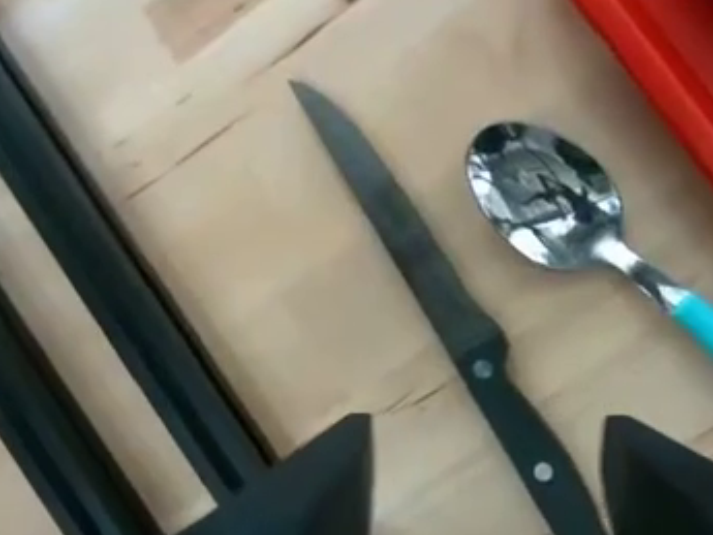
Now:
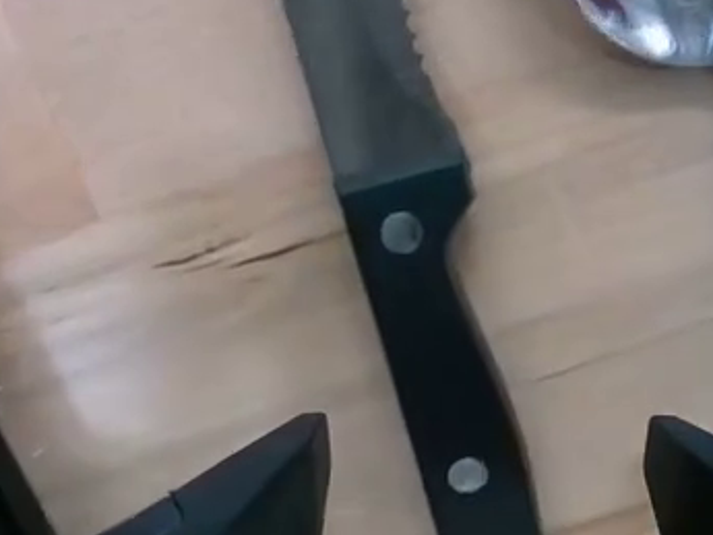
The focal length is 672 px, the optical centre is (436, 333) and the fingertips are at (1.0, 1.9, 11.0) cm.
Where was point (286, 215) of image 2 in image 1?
[431, 375]
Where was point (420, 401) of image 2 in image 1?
[512, 444]
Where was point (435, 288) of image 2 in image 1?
[504, 389]
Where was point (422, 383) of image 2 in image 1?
[511, 434]
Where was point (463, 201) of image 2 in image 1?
[505, 348]
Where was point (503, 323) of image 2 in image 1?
[540, 399]
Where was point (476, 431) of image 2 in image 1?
[542, 451]
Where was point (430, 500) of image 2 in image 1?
[532, 495]
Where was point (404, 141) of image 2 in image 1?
[472, 327]
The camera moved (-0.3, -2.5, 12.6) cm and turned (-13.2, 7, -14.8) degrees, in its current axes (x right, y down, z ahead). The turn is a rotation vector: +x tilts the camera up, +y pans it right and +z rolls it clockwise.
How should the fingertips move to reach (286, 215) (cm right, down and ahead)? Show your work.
Match in image 1: (431, 375)
Lens distortion: small
Without the rotation = (431, 375) rotated by (13.2, -7, 14.8) degrees = (358, 207)
Disparity in x = 358 - 286 = 72 px
Pixels from centre = 358 - 436 = -78 px
Depth = (focal length * move right - pixels from centre * move ahead) / disparity = (672 * (-0.3) - (-78) * 12.6) / 72 = (-201.6 - (-982.8)) / 72 = 781.2 / 72 = 10.9 cm
Right of the camera = (x - centre x) * depth / focal length = (286 - 436) * 10.9 / 672 = -2.4 cm
Down from the camera = (y - centre y) * depth / focal length = (215 - 333) * 10.9 / 672 = -1.9 cm
Offset = (right, down, depth) - fingertips = (-2.4, -1.9, 10.9) - (1.0, 1.9, 11.0) = (-3.4, -3.8, -0.1) cm
Between the fingers? no
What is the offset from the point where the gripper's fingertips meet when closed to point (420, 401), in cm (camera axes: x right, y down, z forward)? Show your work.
Match in image 1: (512, 444)
Lens distortion: small
Without the rotation = (512, 444) rotated by (13.2, -7, 14.8) degrees = (419, 294)
Disparity in y = 294 - 401 = -107 px
Pixels from centre = 294 - 333 = -39 px
Depth = (focal length * move down - pixels from centre * move ahead) / disparity = (672 * (-2.5) - (-39) * 12.6) / (-107) = (-1680 - (-491.4)) / (-107) = -1188.6 / (-107) = 11.1 cm
Right of the camera = (x - centre x) * depth / focal length = (420 - 436) * 11.1 / 672 = -0.3 cm
Down from the camera = (y - centre y) * depth / focal length = (401 - 333) * 11.1 / 672 = 1.1 cm
Offset = (right, down, depth) - fingertips = (-0.3, 1.1, 11.1) - (1.0, 1.9, 11.0) = (-1.3, -0.8, 0.1) cm
Between the fingers? yes
